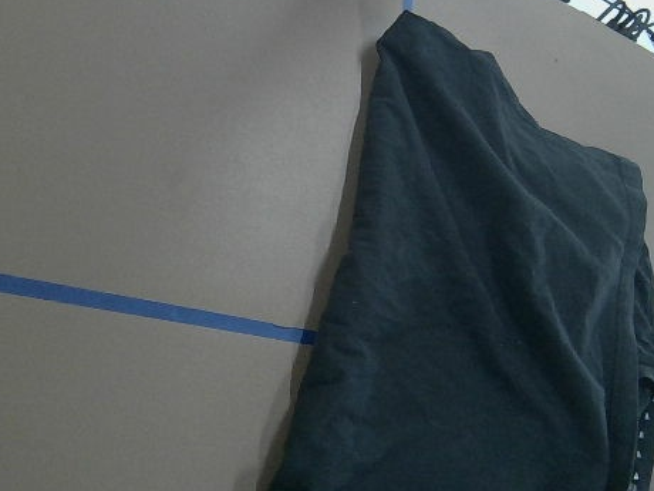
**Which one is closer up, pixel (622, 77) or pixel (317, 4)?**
pixel (317, 4)

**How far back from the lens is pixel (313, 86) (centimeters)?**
about 49.8 centimetres

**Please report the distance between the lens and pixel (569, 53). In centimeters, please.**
about 68.0 centimetres

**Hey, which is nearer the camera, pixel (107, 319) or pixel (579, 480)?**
pixel (107, 319)

